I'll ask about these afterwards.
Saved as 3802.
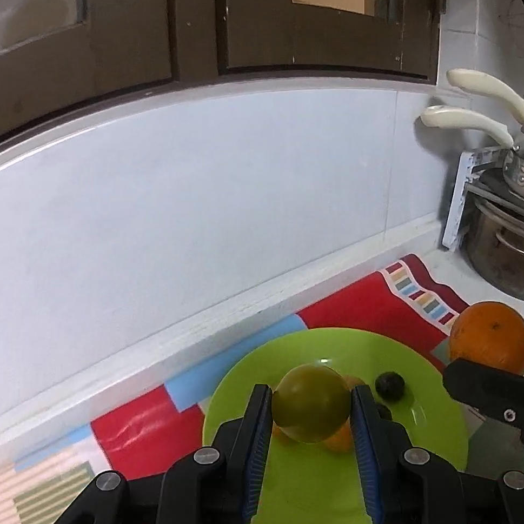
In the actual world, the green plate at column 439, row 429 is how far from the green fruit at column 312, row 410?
It comes to 19.3 cm.

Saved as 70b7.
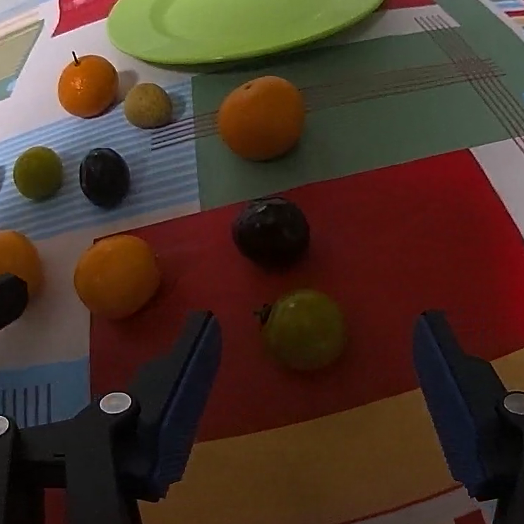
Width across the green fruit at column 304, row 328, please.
It measures about 2.8 cm.

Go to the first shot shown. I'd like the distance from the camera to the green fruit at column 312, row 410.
About 10.8 cm from the camera.

